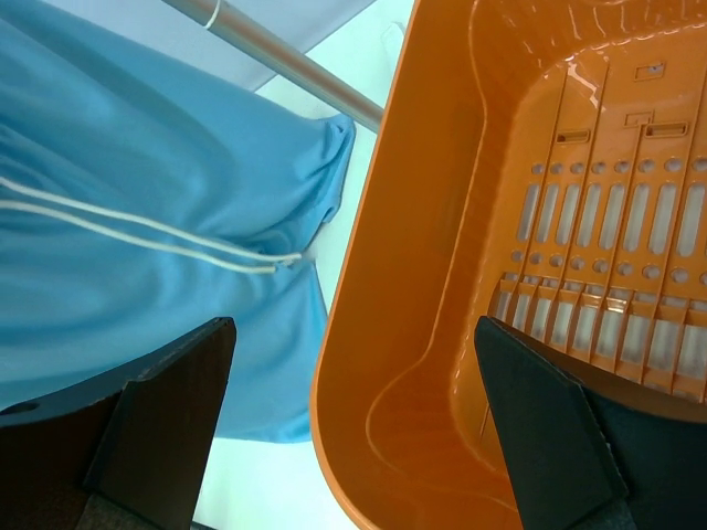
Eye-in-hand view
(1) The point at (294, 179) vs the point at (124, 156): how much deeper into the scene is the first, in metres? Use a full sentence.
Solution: The depth of the point at (294, 179) exceeds that of the point at (124, 156) by 0.134 meters.
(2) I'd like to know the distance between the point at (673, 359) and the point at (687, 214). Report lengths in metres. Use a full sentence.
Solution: Measured in 3D, the distance from the point at (673, 359) to the point at (687, 214) is 0.097 meters.
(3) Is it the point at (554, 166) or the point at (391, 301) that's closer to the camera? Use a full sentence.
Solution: Between the point at (554, 166) and the point at (391, 301), the one that comes first in depth is the point at (391, 301).
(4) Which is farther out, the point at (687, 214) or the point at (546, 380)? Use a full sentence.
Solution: Looking at the point at (687, 214) and the point at (546, 380), the one further back is the point at (687, 214).
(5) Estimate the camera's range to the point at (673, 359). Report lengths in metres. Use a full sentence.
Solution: The distance between the camera and the point at (673, 359) comes out to 0.271 meters.
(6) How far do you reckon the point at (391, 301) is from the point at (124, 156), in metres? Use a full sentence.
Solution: The distance from the point at (391, 301) to the point at (124, 156) is 0.273 meters.
